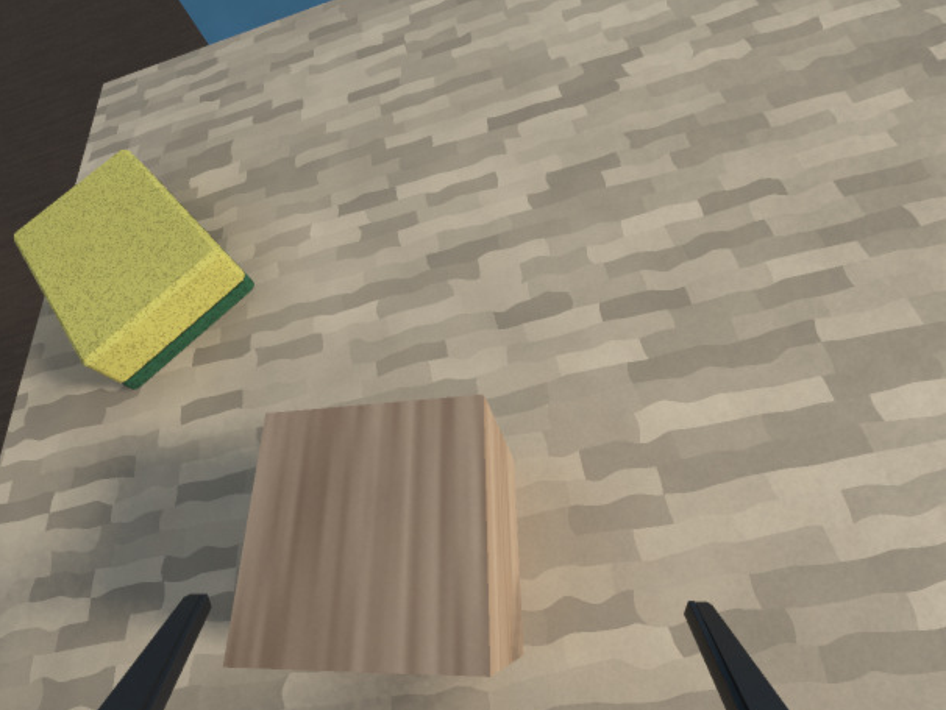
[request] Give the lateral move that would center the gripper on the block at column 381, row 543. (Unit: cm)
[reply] 1.3 cm left.
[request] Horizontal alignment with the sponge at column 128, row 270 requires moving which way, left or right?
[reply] It's left for the sponge at column 128, row 270.
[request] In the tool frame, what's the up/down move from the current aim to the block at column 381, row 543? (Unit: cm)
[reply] Should be 1.4 cm up.
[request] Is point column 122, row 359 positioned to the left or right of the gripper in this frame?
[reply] Confirmed: left.
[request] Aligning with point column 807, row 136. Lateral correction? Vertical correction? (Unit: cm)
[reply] Move the gripper 12.5 cm right and 7.9 cm up.
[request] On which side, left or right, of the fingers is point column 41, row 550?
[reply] That's left.
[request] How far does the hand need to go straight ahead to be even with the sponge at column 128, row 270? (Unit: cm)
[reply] About 12.2 cm along the axis.
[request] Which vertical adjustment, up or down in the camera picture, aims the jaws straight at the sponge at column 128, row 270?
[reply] I'd say up.
